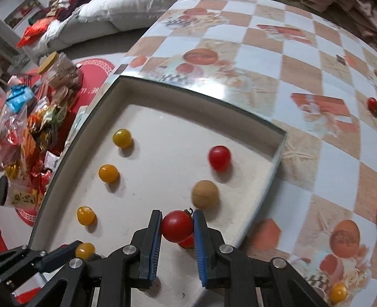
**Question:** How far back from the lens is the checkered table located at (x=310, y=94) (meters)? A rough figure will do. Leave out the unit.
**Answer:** 0.18

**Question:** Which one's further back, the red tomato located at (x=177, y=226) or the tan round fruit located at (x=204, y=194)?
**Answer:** tan round fruit

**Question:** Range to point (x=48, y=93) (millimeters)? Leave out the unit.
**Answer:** 575

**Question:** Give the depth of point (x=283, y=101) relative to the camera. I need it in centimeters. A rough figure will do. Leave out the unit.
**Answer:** 19

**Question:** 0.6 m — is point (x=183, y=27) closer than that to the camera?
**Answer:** yes

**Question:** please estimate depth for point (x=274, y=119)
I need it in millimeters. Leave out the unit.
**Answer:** 180

